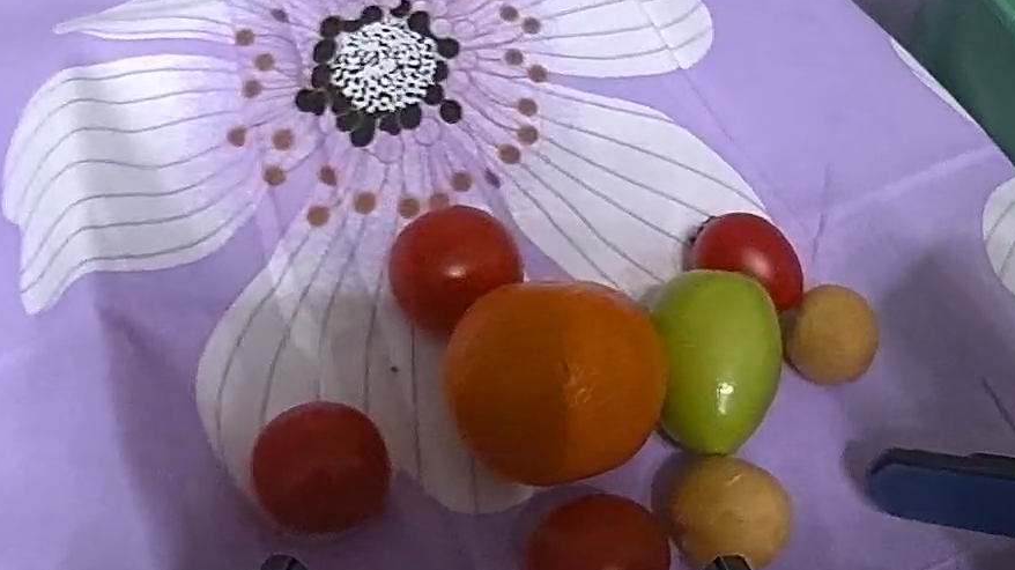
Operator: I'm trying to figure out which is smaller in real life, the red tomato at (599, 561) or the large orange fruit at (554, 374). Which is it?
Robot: the red tomato
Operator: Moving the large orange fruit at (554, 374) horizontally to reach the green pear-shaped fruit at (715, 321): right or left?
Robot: right
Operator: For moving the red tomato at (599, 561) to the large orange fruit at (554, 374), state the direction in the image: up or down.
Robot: up
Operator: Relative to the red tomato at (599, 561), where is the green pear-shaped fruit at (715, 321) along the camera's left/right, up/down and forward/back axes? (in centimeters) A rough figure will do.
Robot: right: 3 centimetres; up: 5 centimetres; forward: 2 centimetres
